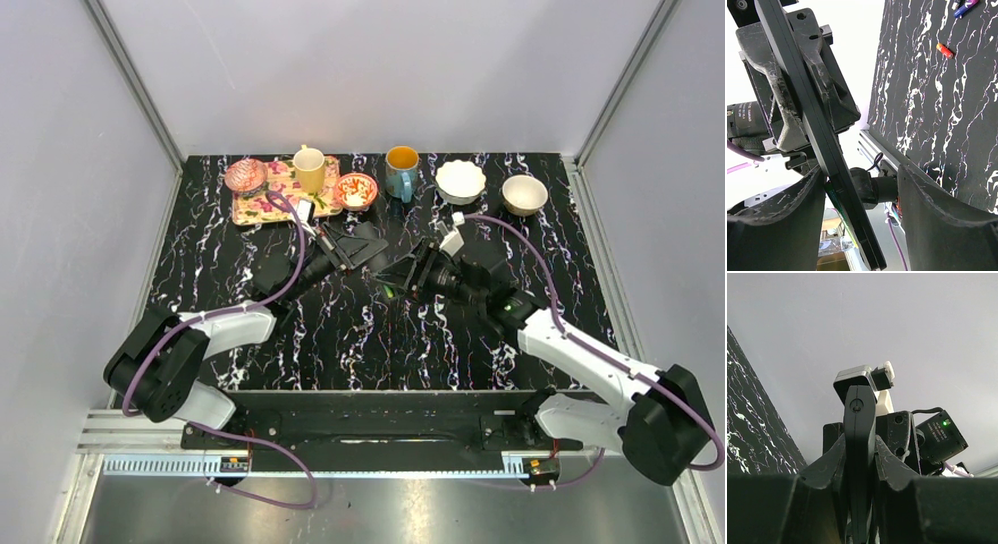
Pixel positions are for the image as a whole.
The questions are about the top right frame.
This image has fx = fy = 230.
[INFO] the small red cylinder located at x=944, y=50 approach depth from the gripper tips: 30 cm
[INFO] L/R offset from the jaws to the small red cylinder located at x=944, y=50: right 14 cm
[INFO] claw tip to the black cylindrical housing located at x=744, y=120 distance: 16 cm
